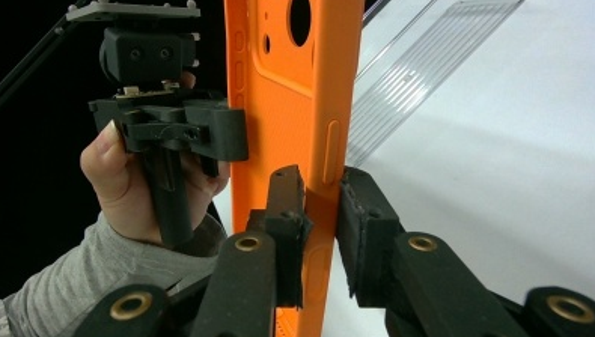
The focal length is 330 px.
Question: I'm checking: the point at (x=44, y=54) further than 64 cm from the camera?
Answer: Yes.

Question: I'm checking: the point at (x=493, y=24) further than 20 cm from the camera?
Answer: Yes.

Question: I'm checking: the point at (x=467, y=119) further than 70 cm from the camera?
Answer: No.

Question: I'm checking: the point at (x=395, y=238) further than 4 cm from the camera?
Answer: Yes.

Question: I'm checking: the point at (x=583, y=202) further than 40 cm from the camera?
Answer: No.

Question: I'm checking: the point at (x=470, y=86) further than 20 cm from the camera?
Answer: Yes.

